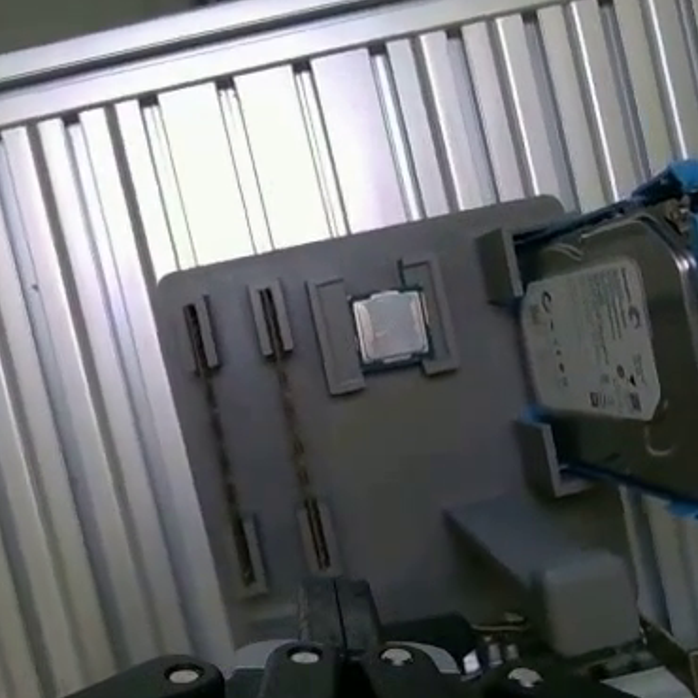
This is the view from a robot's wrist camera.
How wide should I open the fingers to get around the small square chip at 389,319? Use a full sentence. From the image, the width of the small square chip at 389,319 is estimated at 33 mm.
